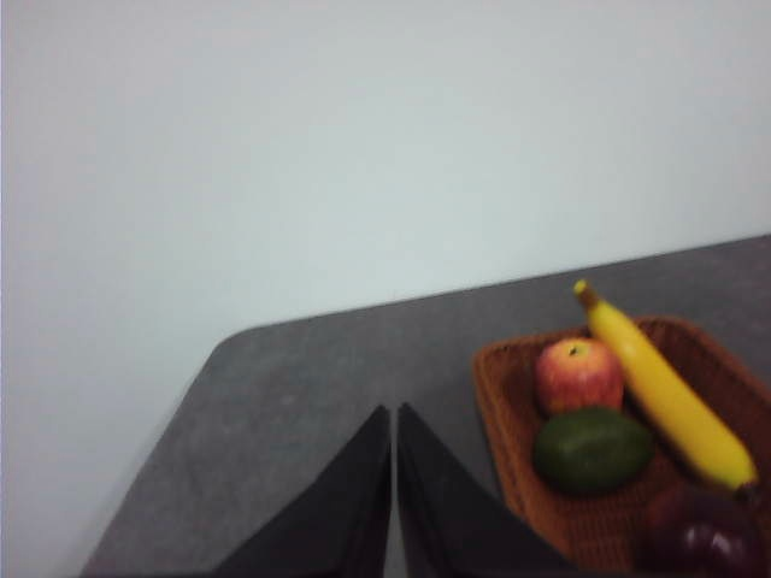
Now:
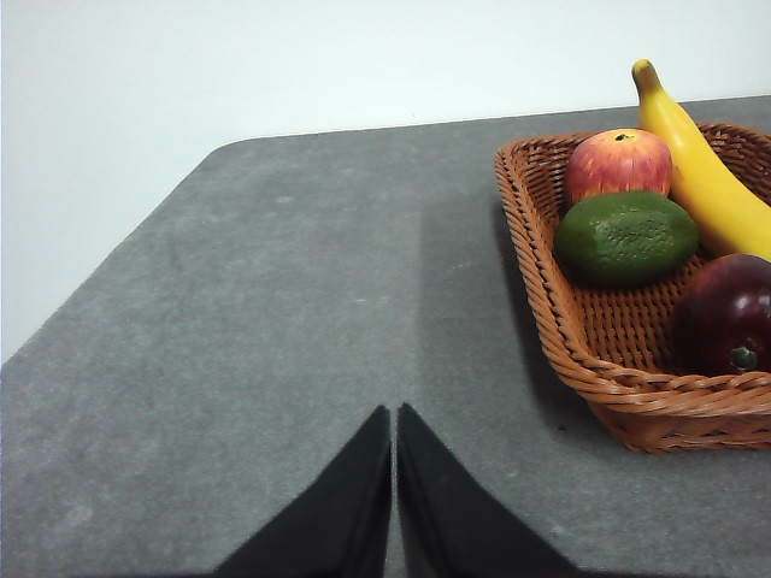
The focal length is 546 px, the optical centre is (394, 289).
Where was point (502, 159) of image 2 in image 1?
[477, 367]
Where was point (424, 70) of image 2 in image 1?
[401, 257]
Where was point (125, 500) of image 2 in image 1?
out of view
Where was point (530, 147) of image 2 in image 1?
[501, 350]
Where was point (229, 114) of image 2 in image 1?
[230, 310]
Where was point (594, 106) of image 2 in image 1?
[554, 270]
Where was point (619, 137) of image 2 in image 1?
[573, 351]
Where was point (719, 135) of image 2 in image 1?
[660, 327]
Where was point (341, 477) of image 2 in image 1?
on the gripper
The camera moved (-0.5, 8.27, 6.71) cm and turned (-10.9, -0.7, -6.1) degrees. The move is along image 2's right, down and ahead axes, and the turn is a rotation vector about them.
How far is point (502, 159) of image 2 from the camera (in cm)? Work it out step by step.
Match in image 1: (477, 367)
Lens distortion: small
Without the rotation = (477, 367) rotated by (10.9, 0.7, 6.1) degrees = (480, 271)
Disparity in y = 271 - 159 = 112 px
Pixels from centre = 271 - 289 = -18 px
Depth = (focal length × move down - pixels from centre × move ahead) / disparity = (546 × 8.27 - (-18) × 6.71) / 112 = (4515.42 - (-120.78)) / 112 = 4636.2 / 112 = 41.4 cm
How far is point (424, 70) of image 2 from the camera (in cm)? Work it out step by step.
Match in image 1: (401, 257)
Lens distortion: small
Without the rotation = (401, 257) rotated by (10.9, 0.7, 6.1) degrees = (417, 152)
Disparity in y = 152 - 70 = 82 px
Pixels from centre = 152 - 289 = -137 px
Depth = (focal length × move down - pixels from centre × move ahead) / disparity = (546 × 8.27 - (-137) × 6.71) / 82 = (4515.42 - (-919.27)) / 82 = 5434.69 / 82 = 66.3 cm
